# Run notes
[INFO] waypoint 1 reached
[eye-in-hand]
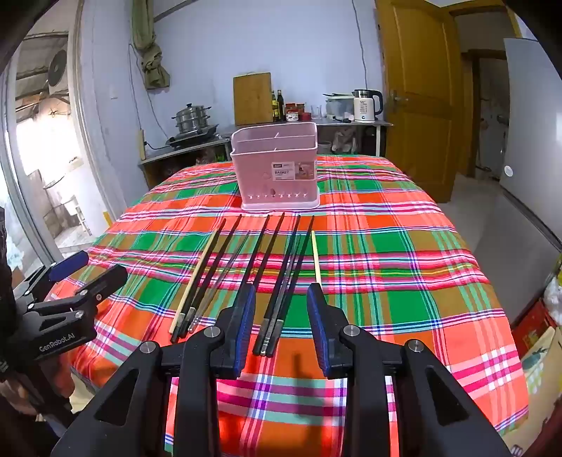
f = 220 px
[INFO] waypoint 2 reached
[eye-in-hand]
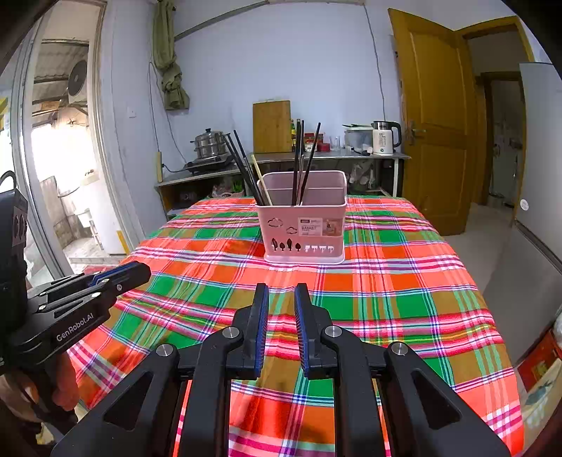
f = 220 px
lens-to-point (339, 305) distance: 0.28 metres
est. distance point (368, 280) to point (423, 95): 1.63 metres
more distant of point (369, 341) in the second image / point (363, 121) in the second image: point (363, 121) in the second image
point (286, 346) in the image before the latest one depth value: 0.18 metres
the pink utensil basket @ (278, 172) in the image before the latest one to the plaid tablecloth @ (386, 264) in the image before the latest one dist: 0.22 metres
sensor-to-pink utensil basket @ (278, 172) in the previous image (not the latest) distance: 0.35 metres
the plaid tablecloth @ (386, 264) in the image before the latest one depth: 0.25 metres
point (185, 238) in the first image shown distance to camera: 0.35 metres
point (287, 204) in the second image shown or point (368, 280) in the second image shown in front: point (368, 280) in the second image shown
